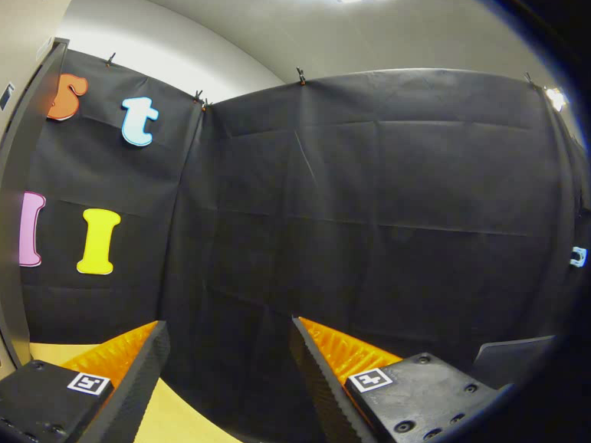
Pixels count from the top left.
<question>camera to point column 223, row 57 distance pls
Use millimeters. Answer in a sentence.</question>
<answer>That's 1281 mm.</answer>
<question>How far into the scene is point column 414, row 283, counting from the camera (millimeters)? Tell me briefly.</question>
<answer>Maybe 633 mm.</answer>
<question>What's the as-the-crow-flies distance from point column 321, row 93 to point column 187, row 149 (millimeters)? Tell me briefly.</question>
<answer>roughly 659 mm</answer>
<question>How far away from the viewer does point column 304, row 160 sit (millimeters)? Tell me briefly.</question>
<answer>Around 813 mm.</answer>
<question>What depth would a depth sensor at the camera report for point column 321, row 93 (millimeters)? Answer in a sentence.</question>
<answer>That's 832 mm.</answer>
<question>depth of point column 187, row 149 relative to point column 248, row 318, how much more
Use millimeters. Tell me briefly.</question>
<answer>Estimated 219 mm.</answer>
